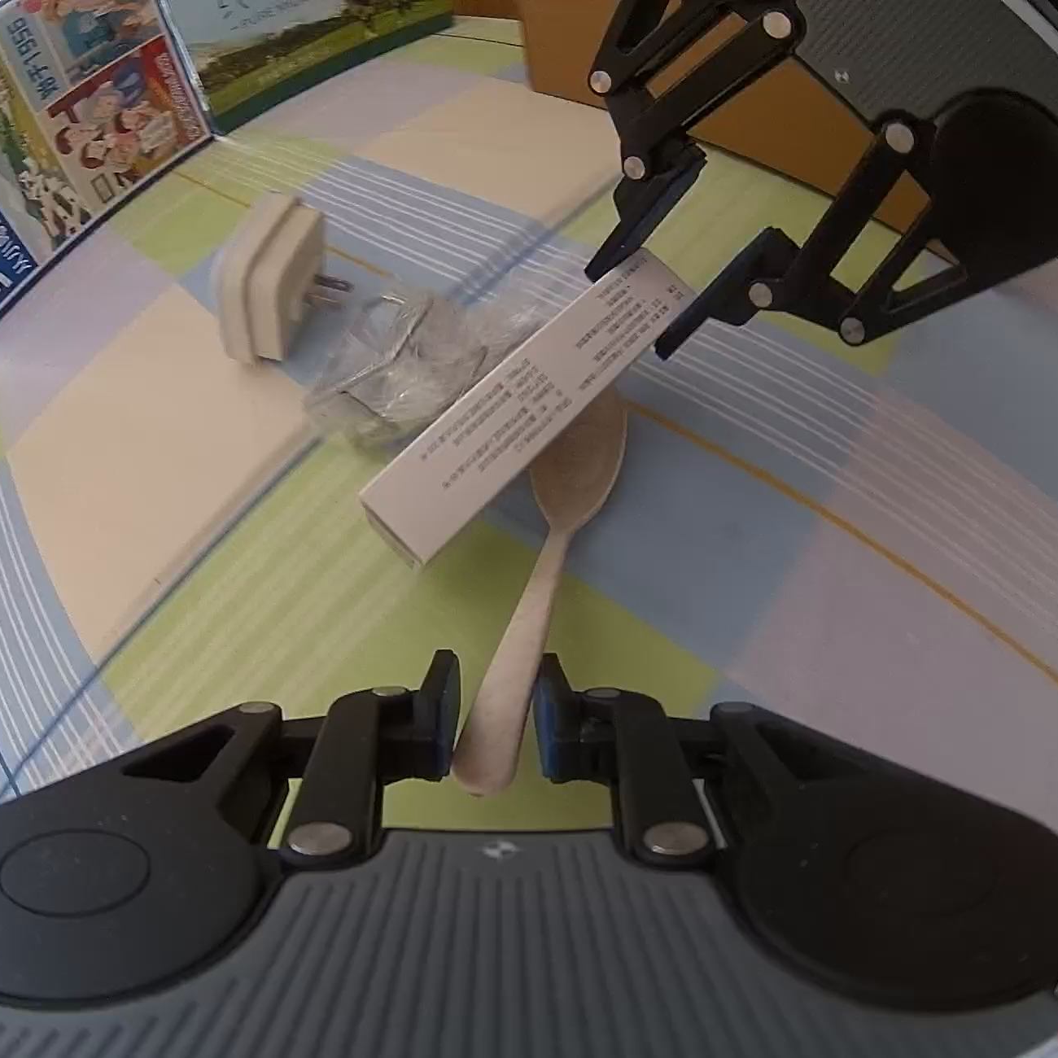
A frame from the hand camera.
The distance separating the cardboard box at x=819, y=141 and the wooden spoon at x=575, y=472 is roughly 25 cm.
In this photo, of the wooden spoon at x=575, y=472 and the white carton at x=490, y=435, the more distant one is the wooden spoon.
